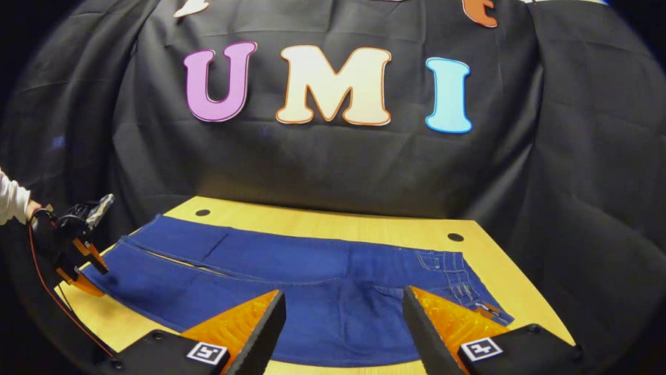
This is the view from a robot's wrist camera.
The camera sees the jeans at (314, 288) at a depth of 41.7 cm.
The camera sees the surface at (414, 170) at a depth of 70.8 cm.
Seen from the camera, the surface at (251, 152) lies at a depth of 71.1 cm.
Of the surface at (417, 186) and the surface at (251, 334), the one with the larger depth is the surface at (417, 186).
